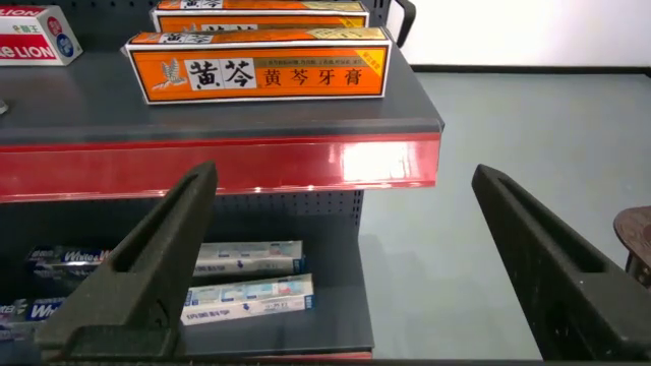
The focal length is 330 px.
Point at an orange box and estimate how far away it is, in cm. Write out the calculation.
Pixel: (275, 64)
Opposite edges: (135, 68), (388, 62)
Size in pixels = √((388 - 135)² + (68 - 62)²) = 253 px
Physical size ≈ 19.4 cm
Depth = focal length × physical size / size in pixels = 330 × 19.4 / 253 = 25.3 cm
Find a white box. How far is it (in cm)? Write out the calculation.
Pixel: (231, 301)
Opposite edges: (244, 281), (249, 317)
Size in pixels = √((249 - 244)² + (317 - 281)²) = 36 px
Physical size ≈ 6.4 cm
Depth = focal length × physical size / size in pixels = 330 × 6.4 / 36 = 58.7 cm
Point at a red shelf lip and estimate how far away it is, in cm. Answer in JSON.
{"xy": [98, 171], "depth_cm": 24.8}
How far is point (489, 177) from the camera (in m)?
0.11
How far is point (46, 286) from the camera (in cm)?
60.3
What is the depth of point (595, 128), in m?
2.05
